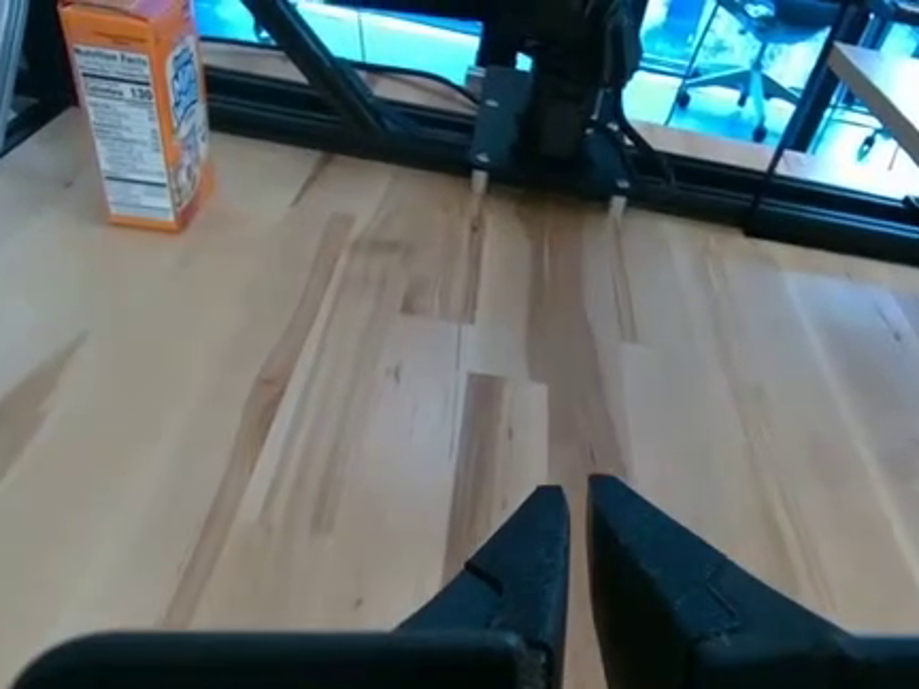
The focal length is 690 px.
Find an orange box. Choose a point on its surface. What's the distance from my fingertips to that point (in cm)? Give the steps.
Where the fingertips would meet: pixel (582, 498), depth ≈ 10.9 cm
Orange box: pixel (130, 35), depth ≈ 34.0 cm
Forward = object depth - fingertip depth = 34.0 - 10.9 = 23.1 cm
Right of the fingertips ≈ -20.2 cm
Down from the fingertips ≈ -19.1 cm
Distance = √(forward² + right² + down²) = √(23.1² + (-20.2)² + (-19.1)²) = 36.1 cm
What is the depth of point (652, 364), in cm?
40.9
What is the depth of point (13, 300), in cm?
35.2
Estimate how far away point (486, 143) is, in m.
0.524
